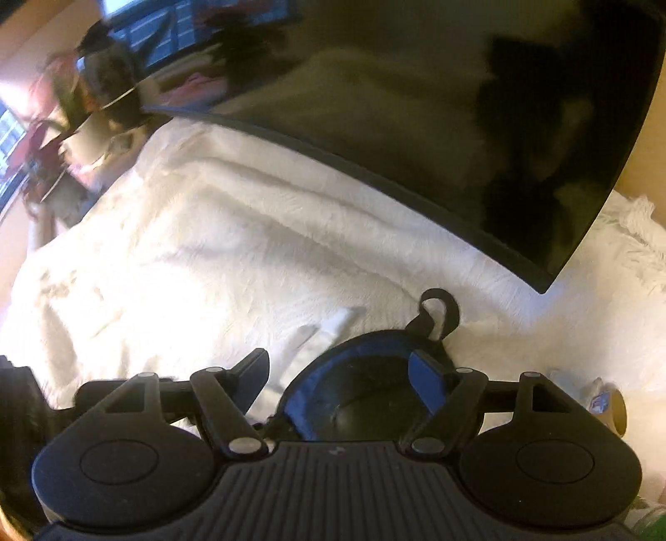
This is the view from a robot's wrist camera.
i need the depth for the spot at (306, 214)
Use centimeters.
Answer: 30.9 cm or so.
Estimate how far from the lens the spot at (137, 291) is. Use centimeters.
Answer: 35.6 cm or so.
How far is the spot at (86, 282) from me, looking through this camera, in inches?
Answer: It's 16.3 in away.
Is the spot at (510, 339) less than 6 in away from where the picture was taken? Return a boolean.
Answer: False
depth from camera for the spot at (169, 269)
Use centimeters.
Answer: Around 33.3 cm.
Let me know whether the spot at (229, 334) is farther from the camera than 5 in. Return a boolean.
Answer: True
